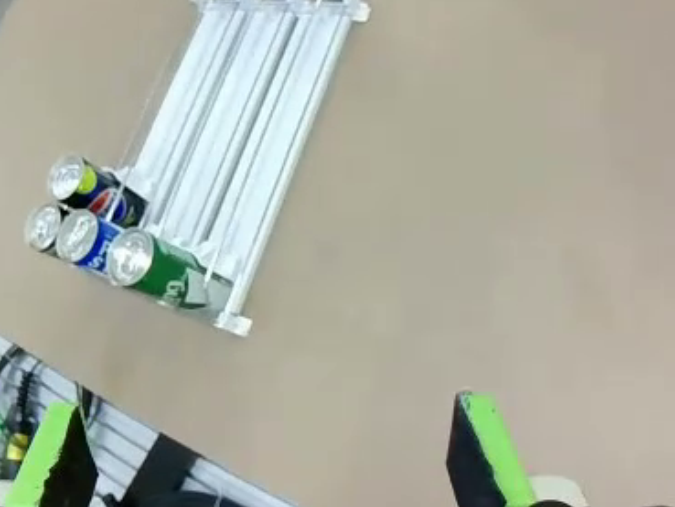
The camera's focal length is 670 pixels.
distance camera the green can @ (143, 264) 21.7 in
Say the depth of the blue can @ (86, 237). 23.3 in
How wide is the green can @ (143, 264) from the gripper's point of view? 2.0 in
